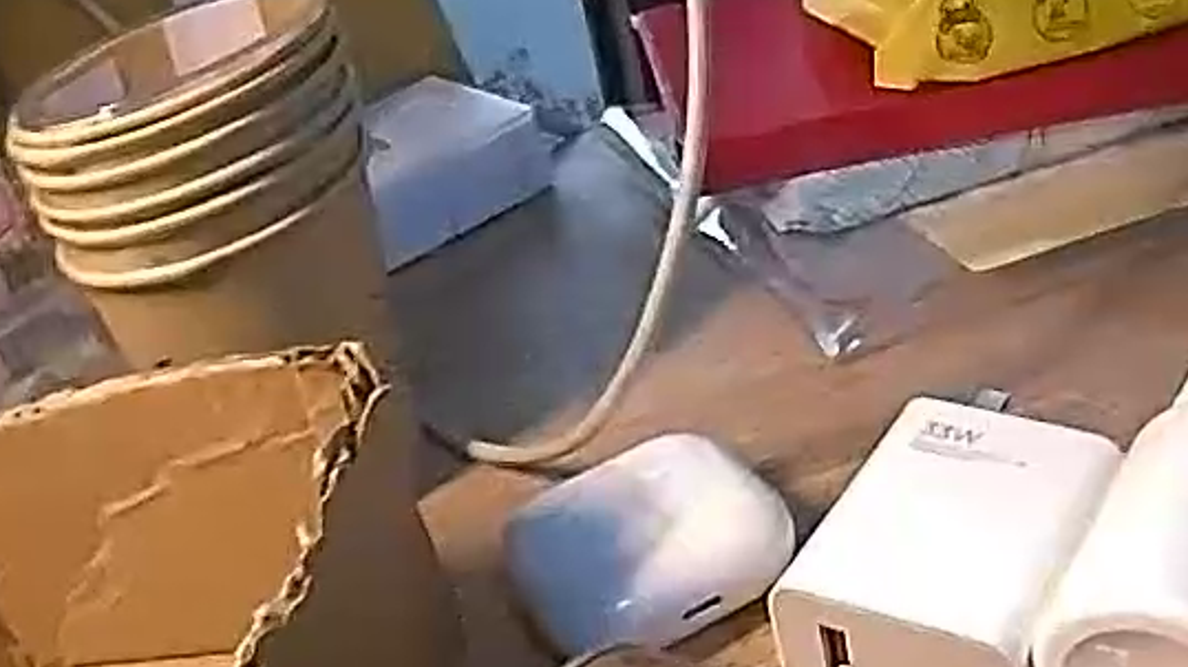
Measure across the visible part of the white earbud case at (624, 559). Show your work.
Real span ≈ 5.2 cm
Opposite edges: (524, 608), (771, 488)
Apparent span = √((771 - 524)² + (608 - 488)²) = 275 px
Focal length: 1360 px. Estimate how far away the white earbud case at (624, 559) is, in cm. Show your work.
Distance from the camera = focal length · real span / apparent span = 1360 · 5.2 / 275 = 25.7 cm
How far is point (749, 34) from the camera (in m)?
0.391
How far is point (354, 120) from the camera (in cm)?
25.9
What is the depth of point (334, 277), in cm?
26.6
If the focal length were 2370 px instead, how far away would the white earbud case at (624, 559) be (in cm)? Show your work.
Distance from the camera = focal length · real span / apparent span = 2370 · 5.2 / 275 = 44.8 cm
